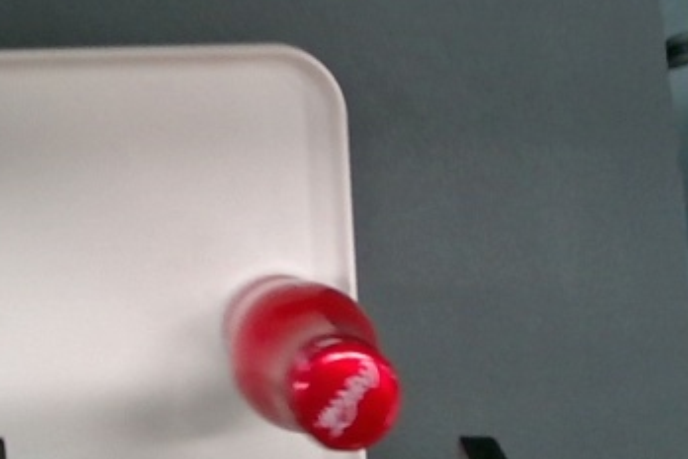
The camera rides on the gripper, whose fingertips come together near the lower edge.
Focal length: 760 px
[request] The bottle — how far ahead of the fingertips along the approach axis?
[reply] about 0.078 meters
[request] Looking at the image, is the bottle situated on the gripper's left or right?
[reply] right
